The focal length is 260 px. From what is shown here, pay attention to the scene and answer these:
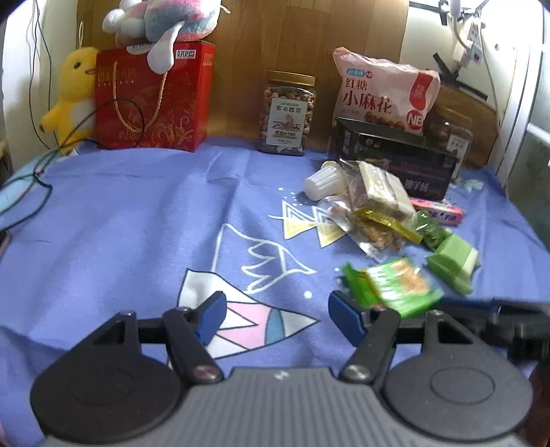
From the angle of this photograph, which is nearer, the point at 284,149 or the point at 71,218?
the point at 71,218

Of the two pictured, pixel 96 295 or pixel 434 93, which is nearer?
pixel 96 295

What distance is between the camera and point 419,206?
1.013 ft

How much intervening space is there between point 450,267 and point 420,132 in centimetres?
35.2

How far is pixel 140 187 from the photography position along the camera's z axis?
279 mm

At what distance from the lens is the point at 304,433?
3.7 centimetres

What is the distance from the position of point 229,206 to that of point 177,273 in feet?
0.333

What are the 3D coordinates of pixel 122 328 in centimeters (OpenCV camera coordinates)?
(-6.3, 3.6, 8.3)

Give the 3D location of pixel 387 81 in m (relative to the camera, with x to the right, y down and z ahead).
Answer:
(0.208, -0.304, 0.404)

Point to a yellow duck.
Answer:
(74, 92)

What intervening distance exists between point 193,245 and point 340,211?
0.512 ft

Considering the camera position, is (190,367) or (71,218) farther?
(71,218)

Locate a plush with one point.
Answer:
(165, 17)

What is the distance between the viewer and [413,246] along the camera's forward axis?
0.876 feet

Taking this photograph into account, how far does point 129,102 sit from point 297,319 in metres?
0.425

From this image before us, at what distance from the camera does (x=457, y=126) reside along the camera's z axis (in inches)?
16.60

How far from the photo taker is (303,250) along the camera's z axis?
23.6 centimetres

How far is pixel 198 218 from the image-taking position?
245 millimetres

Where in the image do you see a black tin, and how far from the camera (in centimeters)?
[398, 161], 35.1 centimeters

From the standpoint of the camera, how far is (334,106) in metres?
0.496
